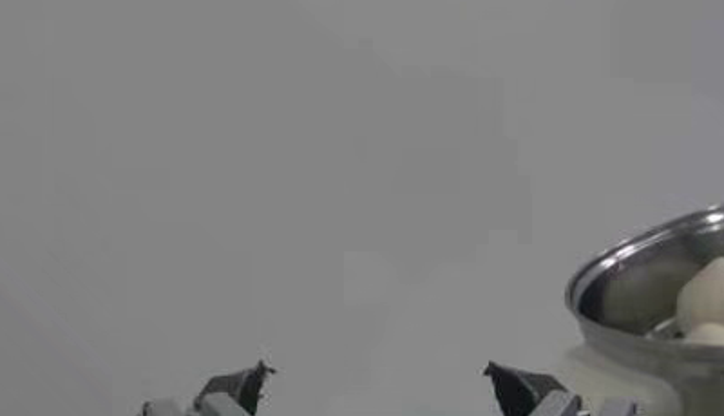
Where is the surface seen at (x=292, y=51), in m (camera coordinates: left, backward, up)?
(0.071, -0.610, 0.158)

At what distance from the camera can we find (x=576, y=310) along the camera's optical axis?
369 millimetres

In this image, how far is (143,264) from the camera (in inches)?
24.89

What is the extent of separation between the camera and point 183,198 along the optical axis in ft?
2.05

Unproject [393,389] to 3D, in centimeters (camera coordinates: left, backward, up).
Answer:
(-3.6, -66.8, -20.7)

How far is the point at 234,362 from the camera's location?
65.2cm

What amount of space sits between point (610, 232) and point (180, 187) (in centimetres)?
46.7

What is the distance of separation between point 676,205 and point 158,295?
57.4 cm

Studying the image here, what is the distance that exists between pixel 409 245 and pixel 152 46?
1.097 ft

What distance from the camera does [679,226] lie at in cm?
46.2

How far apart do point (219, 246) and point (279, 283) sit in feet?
0.25

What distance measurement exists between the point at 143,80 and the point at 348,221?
25.4 centimetres

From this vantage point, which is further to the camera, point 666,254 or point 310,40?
point 310,40

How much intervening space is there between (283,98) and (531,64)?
0.26 m

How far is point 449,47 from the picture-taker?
0.62 metres

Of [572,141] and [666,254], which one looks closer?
[666,254]

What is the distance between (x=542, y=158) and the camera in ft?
2.10

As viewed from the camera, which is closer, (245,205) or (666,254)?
(666,254)

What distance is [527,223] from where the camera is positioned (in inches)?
25.57

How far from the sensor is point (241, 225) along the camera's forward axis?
632mm

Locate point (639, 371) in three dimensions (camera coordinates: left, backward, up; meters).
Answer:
(-0.140, -0.299, -0.083)
